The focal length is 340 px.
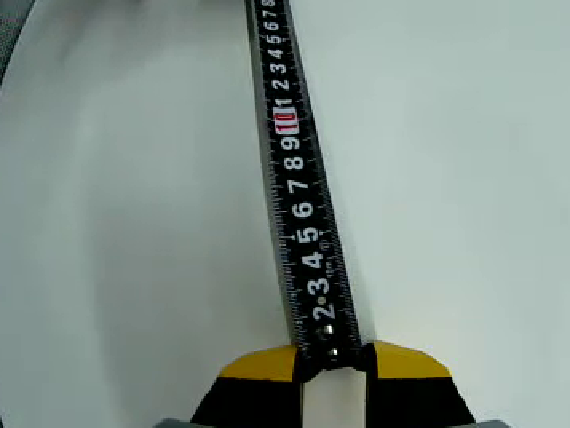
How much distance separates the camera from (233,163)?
6.04 inches

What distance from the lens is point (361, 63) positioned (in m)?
0.15

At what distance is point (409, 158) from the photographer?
0.470 ft

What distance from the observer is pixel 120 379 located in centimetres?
14.2

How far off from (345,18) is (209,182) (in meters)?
0.12

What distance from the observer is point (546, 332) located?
11.9 centimetres

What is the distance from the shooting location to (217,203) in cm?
15.1

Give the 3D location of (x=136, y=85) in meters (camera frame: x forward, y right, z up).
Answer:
(0.170, -0.087, 0.070)

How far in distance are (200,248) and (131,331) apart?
5.6 centimetres

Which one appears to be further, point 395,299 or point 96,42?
point 96,42

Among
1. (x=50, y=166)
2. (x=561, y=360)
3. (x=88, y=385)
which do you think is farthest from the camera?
(x=50, y=166)

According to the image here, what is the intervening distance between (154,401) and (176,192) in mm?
103

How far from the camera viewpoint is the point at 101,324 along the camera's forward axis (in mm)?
148

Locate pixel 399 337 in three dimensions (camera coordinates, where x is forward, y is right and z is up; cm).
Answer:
(13.0, 4.7, -5.4)

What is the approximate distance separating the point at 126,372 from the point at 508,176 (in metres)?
0.21

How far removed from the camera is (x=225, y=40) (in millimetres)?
168

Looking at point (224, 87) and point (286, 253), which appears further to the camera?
point (224, 87)

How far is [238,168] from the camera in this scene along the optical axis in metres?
0.15

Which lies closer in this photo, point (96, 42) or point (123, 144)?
point (123, 144)

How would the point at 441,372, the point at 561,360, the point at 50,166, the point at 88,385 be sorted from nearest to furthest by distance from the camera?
the point at 441,372 → the point at 561,360 → the point at 88,385 → the point at 50,166

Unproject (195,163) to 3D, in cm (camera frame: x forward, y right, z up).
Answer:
(15.6, -4.3, 2.3)

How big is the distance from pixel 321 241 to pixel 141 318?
0.312 feet
